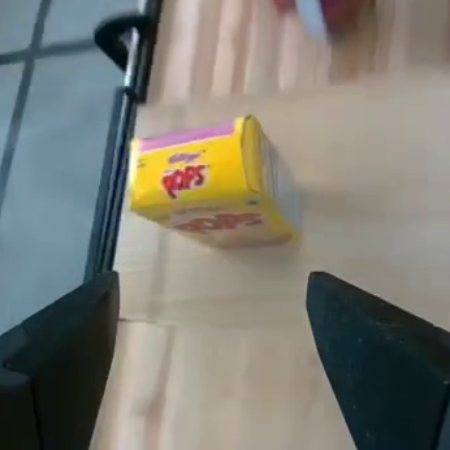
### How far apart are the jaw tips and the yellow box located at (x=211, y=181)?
11.0cm.

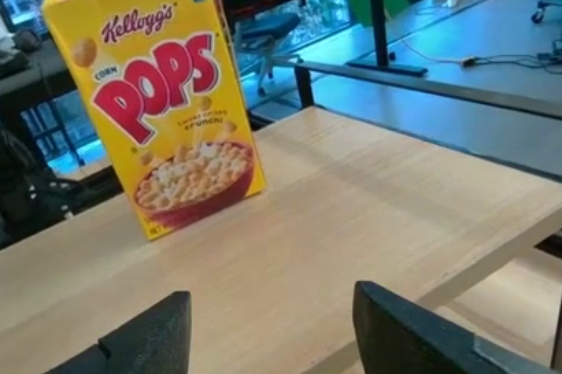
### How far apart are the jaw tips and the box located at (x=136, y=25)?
14.1cm.

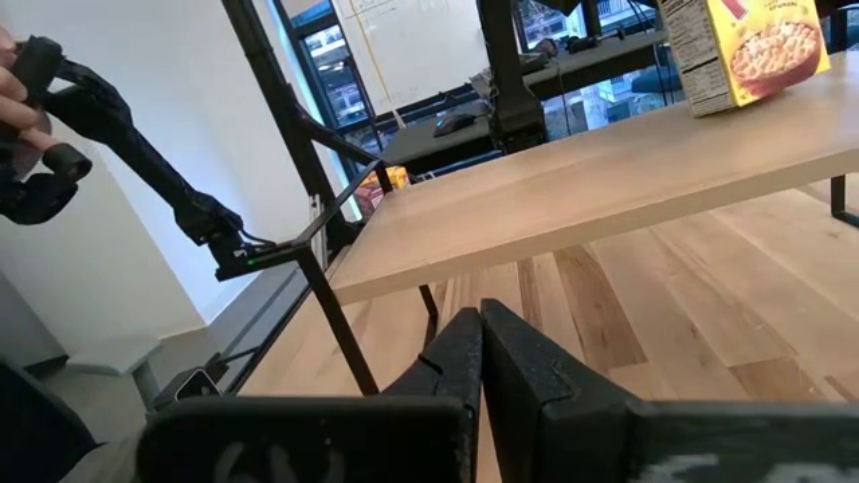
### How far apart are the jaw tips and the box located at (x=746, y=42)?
27.0cm.

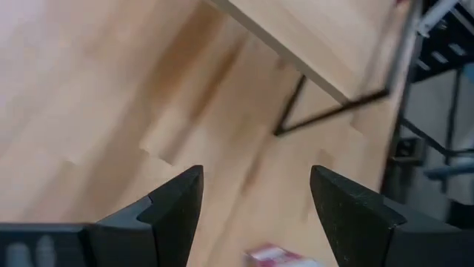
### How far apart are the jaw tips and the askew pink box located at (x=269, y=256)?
24.2cm.

